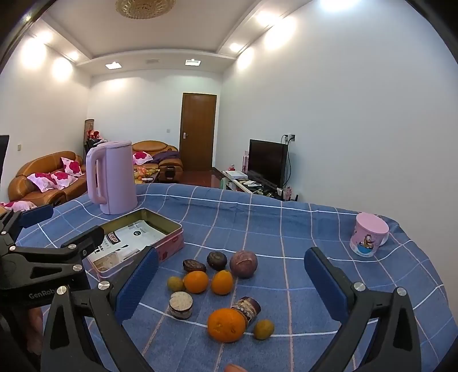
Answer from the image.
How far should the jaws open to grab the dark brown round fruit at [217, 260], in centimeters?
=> roughly 3.7 centimeters
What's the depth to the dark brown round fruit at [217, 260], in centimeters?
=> Roughly 30.3 centimeters from the viewpoint.
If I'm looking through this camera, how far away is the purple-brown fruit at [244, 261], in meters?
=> 0.274 meters.
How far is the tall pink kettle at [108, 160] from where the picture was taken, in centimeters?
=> 40.6 centimeters.
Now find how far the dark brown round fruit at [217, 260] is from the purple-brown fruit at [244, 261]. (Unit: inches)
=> About 2.2 inches.
